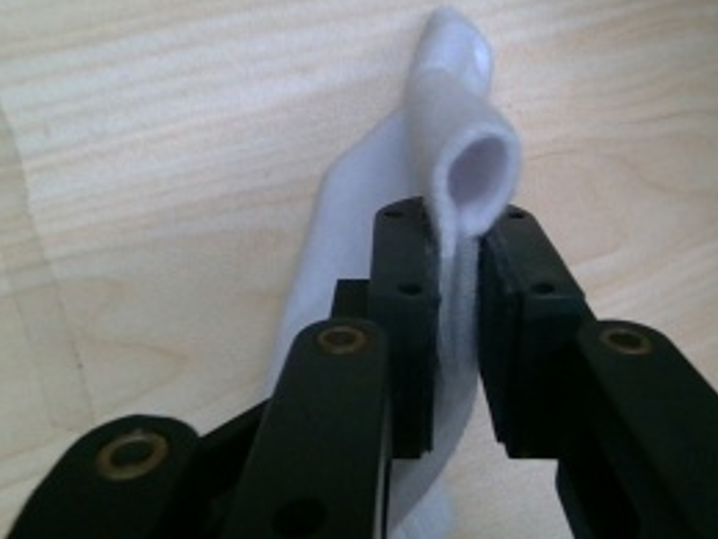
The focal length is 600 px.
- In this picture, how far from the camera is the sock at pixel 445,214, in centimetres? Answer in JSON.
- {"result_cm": 10.1}
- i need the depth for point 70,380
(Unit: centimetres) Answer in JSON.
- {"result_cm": 14.8}
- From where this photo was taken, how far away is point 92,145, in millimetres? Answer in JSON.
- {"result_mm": 152}
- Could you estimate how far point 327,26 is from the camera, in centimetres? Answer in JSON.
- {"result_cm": 15.6}
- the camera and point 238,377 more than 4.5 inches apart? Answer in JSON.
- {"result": true}
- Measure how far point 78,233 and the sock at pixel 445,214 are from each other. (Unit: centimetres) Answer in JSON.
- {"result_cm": 9.6}
